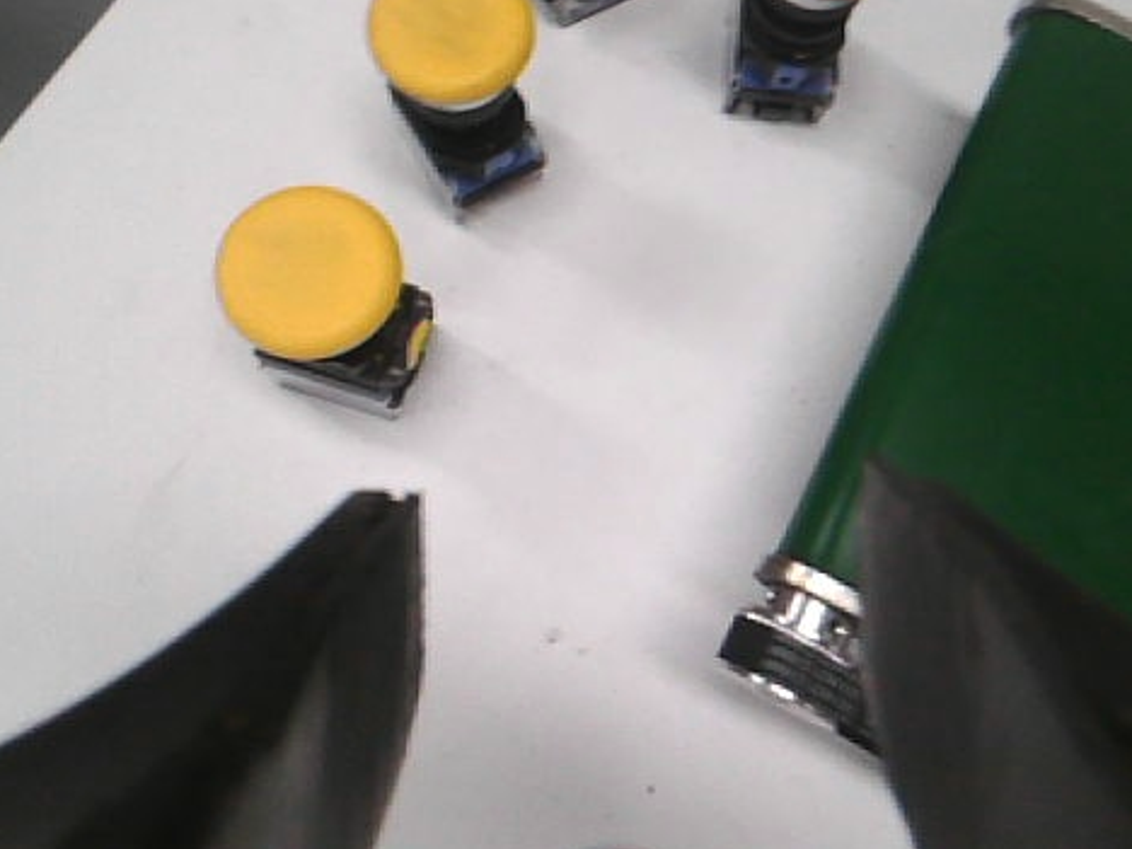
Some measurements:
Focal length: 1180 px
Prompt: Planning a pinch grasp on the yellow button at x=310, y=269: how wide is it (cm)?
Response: 3.7cm

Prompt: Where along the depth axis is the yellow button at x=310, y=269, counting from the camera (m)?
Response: 0.249m

